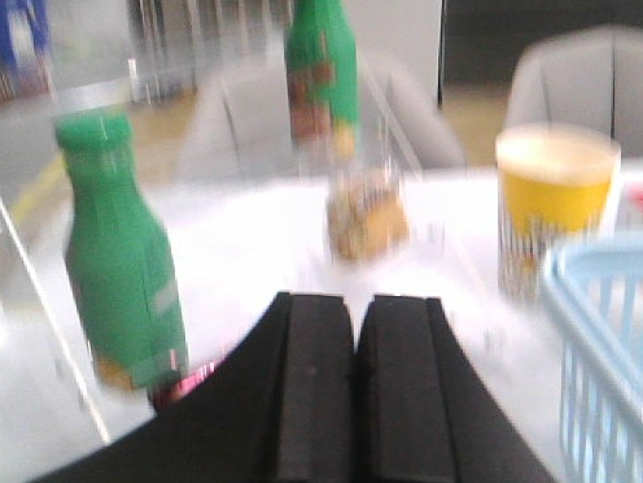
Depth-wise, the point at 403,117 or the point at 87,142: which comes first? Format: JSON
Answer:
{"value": "point at 87,142"}
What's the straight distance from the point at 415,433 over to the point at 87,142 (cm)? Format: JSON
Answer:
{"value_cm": 33.7}
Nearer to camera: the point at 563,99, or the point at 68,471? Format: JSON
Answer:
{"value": "point at 68,471"}
